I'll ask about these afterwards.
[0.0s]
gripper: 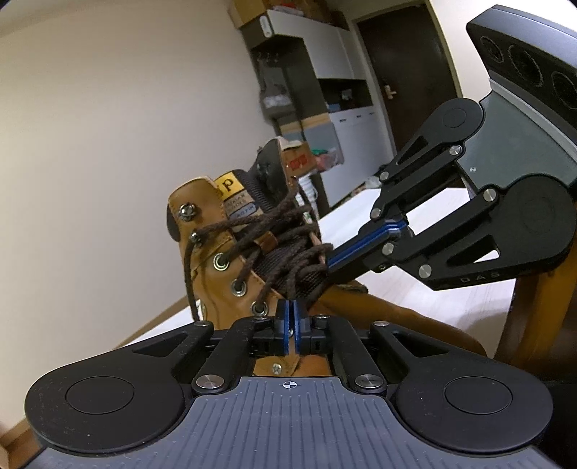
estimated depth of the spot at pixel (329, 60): 2.40 metres.
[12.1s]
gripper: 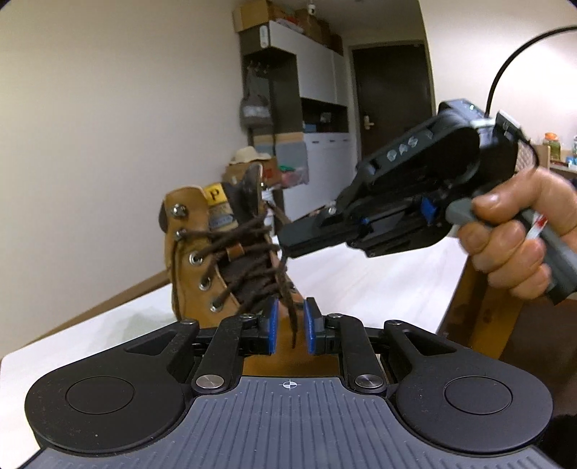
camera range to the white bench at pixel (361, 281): 0.48 metres.
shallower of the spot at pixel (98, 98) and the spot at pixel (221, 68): The spot at pixel (98, 98).
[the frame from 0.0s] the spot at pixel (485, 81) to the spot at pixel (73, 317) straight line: 3.12 metres.
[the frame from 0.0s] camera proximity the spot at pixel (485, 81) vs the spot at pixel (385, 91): The spot at pixel (485, 81).
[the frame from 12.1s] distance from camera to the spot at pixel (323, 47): 2.55 metres.
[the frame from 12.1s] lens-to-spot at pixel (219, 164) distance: 2.25 metres.
